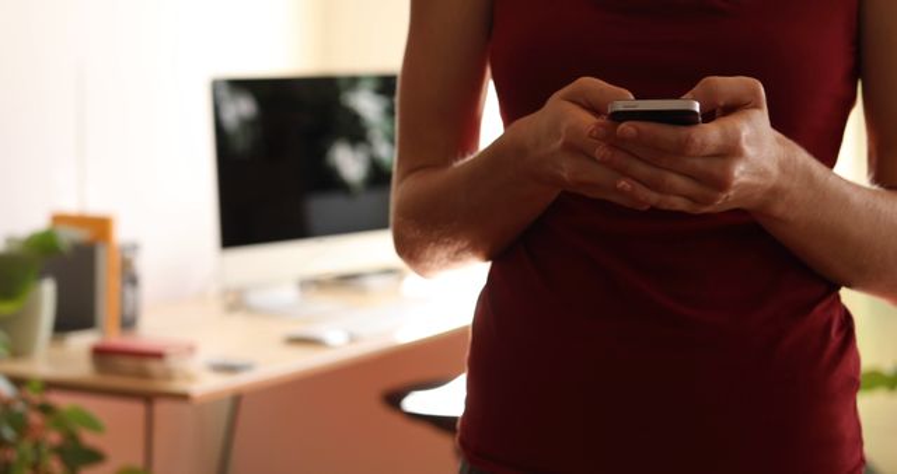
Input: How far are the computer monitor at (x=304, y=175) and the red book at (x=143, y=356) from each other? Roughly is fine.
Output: Approx. 88 centimeters.
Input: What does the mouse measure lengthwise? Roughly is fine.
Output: Approx. 12 centimeters.
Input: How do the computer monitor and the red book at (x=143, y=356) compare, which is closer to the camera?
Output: The red book.
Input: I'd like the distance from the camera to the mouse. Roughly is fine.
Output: Approx. 411 centimeters.
